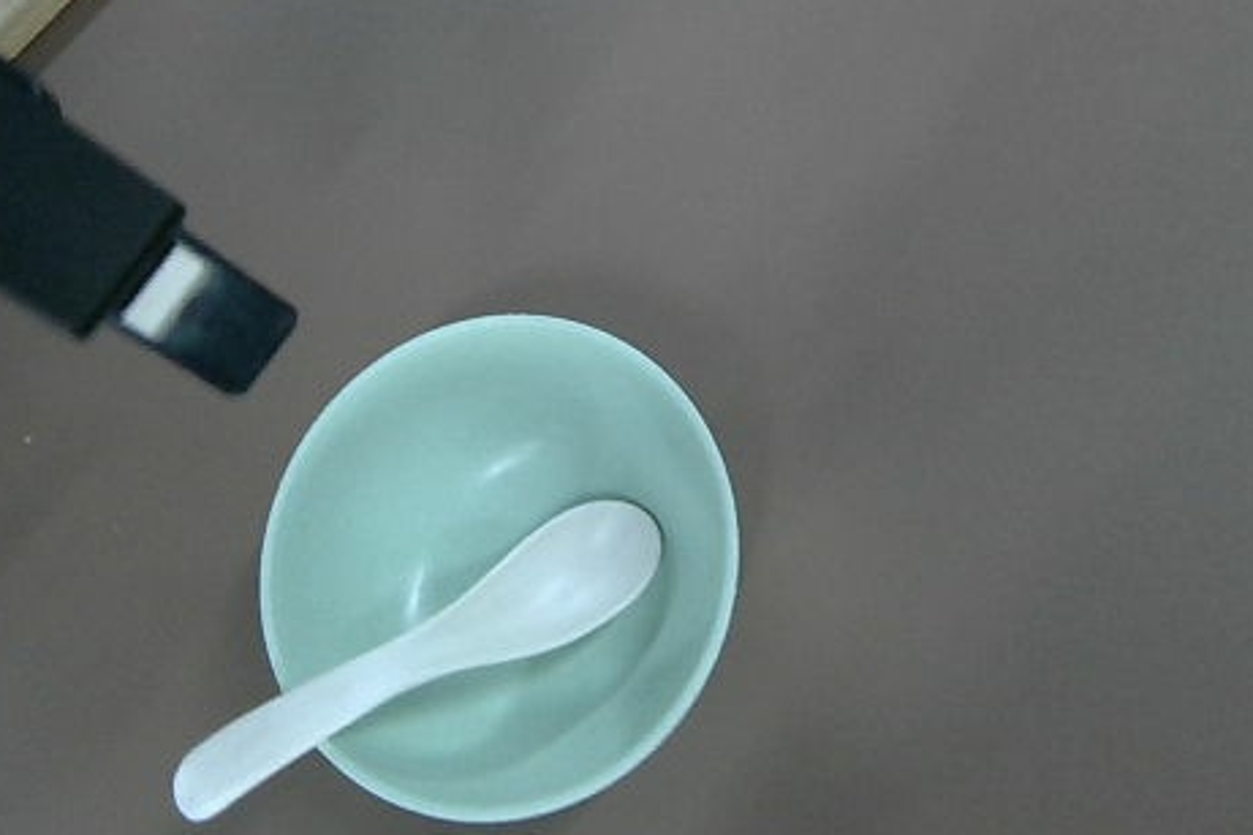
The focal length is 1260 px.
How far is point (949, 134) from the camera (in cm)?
40.9
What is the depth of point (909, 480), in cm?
37.1
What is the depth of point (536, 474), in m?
0.390
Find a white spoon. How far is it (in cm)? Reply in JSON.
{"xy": [591, 558], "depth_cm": 37.3}
